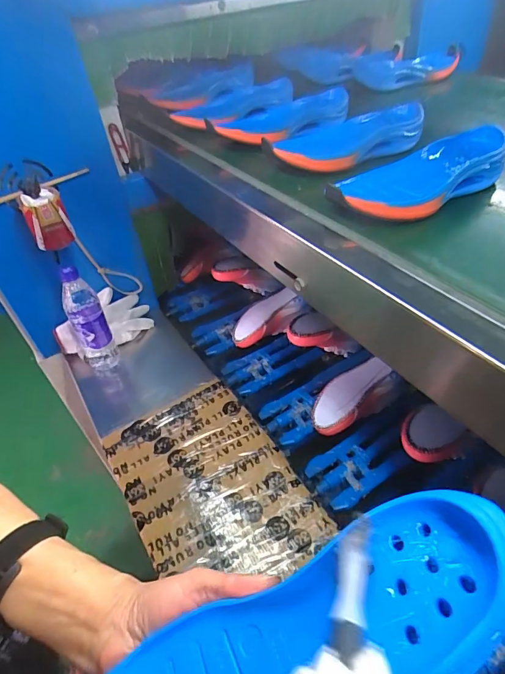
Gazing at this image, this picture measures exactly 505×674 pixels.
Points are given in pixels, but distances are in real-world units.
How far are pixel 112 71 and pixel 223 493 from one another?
71.5cm

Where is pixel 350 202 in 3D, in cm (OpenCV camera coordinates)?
(10.1, -13.9, 41.9)

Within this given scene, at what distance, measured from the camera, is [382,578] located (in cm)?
22.3

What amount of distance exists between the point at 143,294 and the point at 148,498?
459 millimetres

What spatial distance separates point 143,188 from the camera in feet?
2.607

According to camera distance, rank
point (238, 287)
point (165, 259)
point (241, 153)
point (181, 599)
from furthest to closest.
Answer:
point (238, 287) > point (165, 259) > point (241, 153) > point (181, 599)

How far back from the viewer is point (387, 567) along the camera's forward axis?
22.4 cm

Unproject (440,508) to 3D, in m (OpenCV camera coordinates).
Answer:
(0.100, 0.092, 0.217)

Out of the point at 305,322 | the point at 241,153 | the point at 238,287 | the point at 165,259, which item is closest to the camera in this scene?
the point at 241,153

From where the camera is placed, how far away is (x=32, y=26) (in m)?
0.655

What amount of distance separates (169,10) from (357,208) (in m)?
0.562

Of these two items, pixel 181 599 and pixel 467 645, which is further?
pixel 181 599

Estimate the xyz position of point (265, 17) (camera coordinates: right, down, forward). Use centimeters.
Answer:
(2.7, -64.7, 82.2)

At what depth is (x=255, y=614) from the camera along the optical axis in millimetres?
238

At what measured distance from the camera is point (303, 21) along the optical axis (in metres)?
0.868

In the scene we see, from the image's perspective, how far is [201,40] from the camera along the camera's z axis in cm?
74.1

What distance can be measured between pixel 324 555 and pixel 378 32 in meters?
1.140

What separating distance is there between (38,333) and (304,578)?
0.793 metres

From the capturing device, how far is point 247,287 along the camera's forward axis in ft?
3.206

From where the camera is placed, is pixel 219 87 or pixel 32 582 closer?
pixel 32 582

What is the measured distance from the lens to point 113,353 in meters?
0.849

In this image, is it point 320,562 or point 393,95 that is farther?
point 393,95

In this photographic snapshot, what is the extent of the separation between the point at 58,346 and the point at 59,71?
1.661 feet
